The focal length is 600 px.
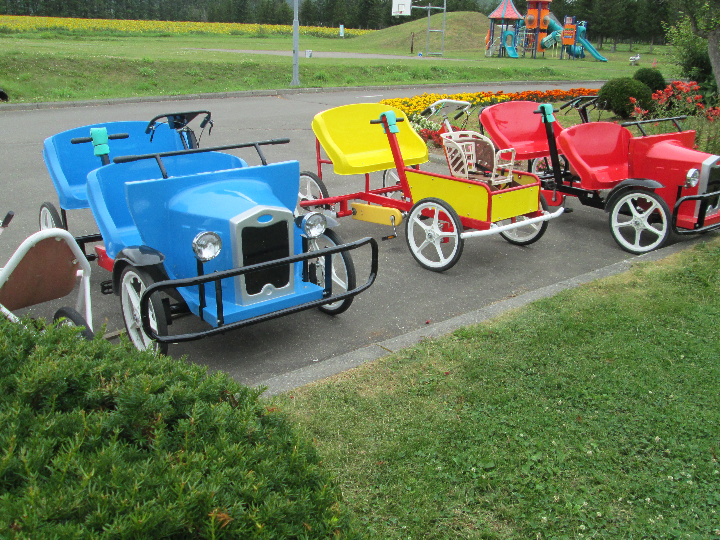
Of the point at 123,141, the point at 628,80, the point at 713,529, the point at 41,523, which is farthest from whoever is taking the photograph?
the point at 628,80

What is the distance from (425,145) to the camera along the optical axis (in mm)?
7162

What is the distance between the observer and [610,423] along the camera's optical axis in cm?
326

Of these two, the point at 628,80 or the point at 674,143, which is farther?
the point at 628,80

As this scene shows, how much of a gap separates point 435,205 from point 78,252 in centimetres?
339

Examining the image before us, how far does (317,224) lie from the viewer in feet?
14.7

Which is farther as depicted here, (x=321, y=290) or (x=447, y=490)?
(x=321, y=290)

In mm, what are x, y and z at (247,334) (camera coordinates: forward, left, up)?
(4722, 876, -505)

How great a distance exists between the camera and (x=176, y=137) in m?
6.49

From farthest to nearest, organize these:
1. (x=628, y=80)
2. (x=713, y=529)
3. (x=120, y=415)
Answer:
(x=628, y=80) > (x=713, y=529) > (x=120, y=415)

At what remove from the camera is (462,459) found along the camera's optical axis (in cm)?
300

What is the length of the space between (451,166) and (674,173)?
2431 millimetres

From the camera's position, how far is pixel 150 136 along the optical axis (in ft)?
20.7

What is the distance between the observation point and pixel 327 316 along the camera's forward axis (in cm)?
502

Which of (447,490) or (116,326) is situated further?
(116,326)

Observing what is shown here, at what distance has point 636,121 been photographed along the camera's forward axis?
8386 mm

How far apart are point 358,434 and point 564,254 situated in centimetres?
418

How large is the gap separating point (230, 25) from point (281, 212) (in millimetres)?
73964

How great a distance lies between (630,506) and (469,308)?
260 cm

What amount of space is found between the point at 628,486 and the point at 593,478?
0.51ft

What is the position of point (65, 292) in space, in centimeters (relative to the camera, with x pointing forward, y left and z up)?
(384, 185, -14)

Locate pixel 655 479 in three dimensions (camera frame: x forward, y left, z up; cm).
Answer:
(285, -142, -101)

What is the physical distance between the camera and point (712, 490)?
2.78 meters
